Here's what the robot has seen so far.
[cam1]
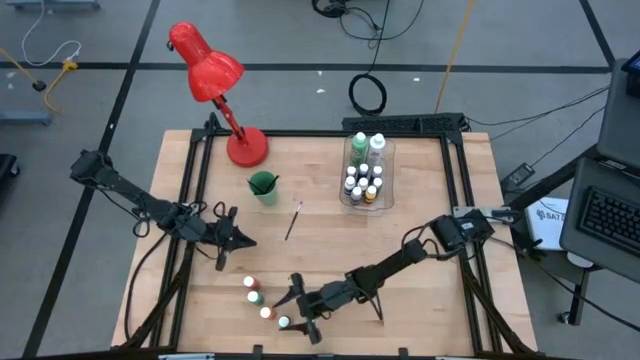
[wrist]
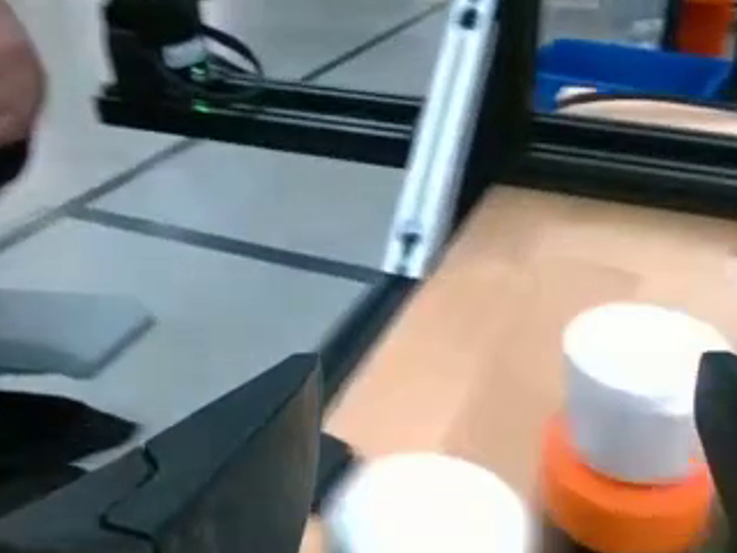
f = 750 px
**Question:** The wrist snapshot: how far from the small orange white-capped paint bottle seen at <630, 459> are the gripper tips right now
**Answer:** 3.8 cm

